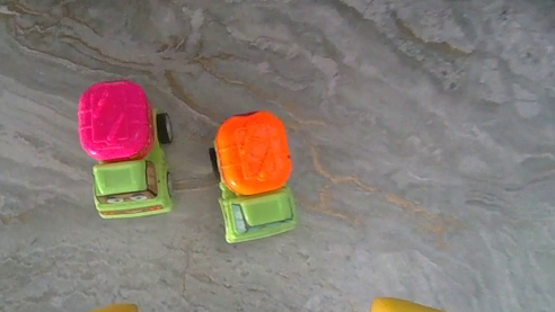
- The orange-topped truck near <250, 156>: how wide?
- About 1.0 in
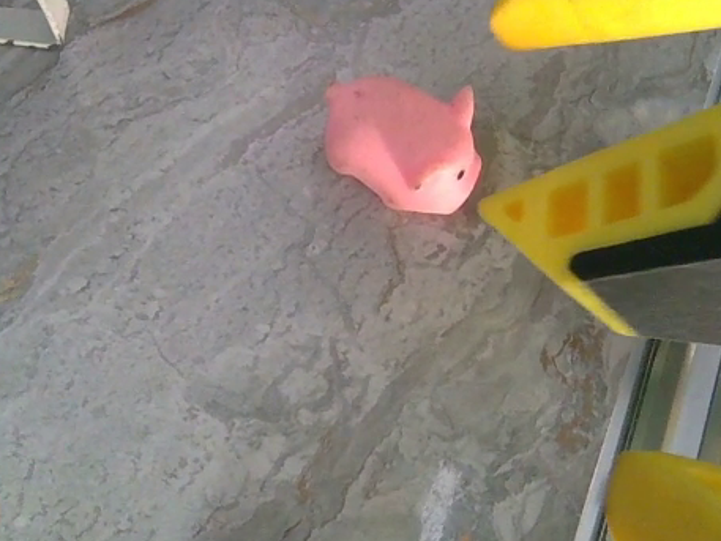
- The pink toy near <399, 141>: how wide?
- About 1.6 in
